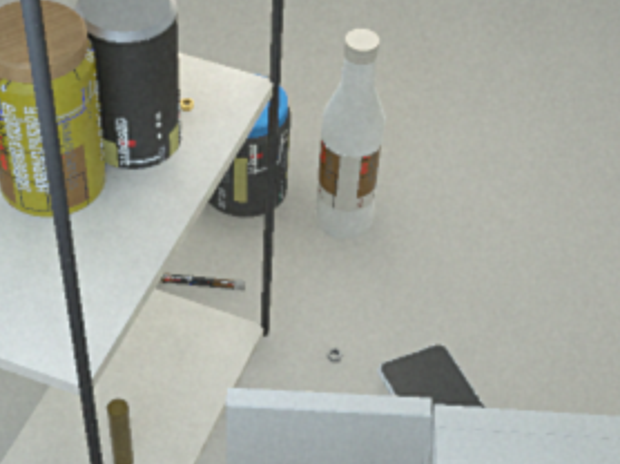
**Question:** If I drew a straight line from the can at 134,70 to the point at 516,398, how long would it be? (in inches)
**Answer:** 20.5 inches

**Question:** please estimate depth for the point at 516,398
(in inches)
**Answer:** 45.1 inches

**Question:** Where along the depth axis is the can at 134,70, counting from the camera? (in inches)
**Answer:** 31.9 inches

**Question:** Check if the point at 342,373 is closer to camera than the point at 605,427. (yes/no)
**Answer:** no

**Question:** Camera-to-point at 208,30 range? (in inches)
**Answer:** 58.4 inches

